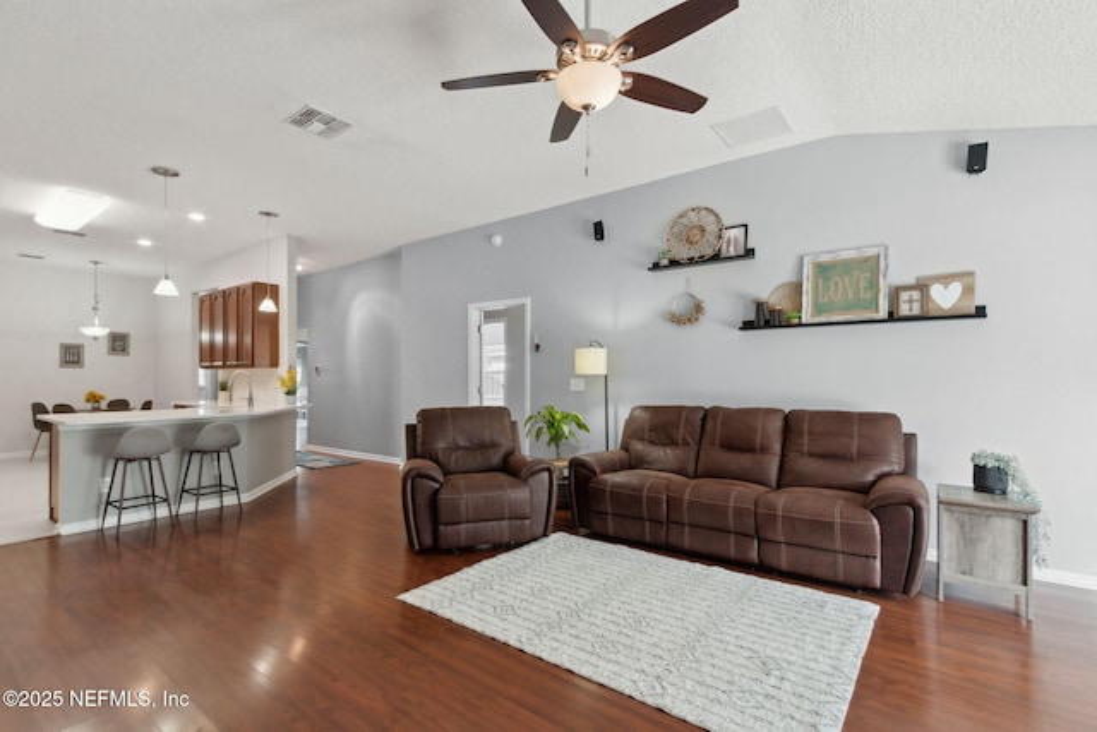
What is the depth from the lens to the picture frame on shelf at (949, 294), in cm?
345.9
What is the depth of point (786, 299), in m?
4.105
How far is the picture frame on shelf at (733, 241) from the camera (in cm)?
433.6
